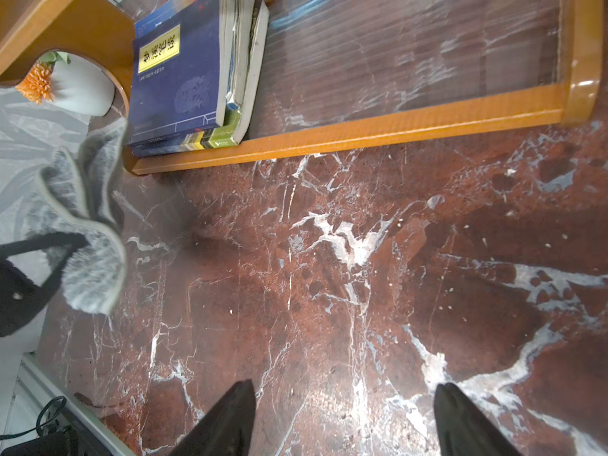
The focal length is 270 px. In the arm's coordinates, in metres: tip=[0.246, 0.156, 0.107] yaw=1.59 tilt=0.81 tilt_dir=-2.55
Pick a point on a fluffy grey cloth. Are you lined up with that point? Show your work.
Fluffy grey cloth: pixel (69, 201)
Spot straight below the gripper: (418, 346)
Gap right in the image ~ -0.271 m
Gap up in the image ~ 0.106 m
Image right, in the arm's axes = (cos(yaw), sin(yaw)) = (cos(1.59), sin(1.59)) = (-0.019, 1.000)
Image up, in the arm's axes = (-sin(yaw), cos(yaw)) = (-1.000, -0.019)
Move = gap right * image right + gap up * image up = -0.271 * (-0.019, 1.000) + 0.106 * (-1.000, -0.019) = (-0.101, -0.273) m
New position = tip + move = (0.246, 0.156) + (-0.101, -0.273) = (0.145, -0.117) m
Length of the move = sqrt((-0.101)**2 + (-0.273)**2) = 0.291 m
Lined up (within 0.02 m)? 0.291 >= 0.02, so no
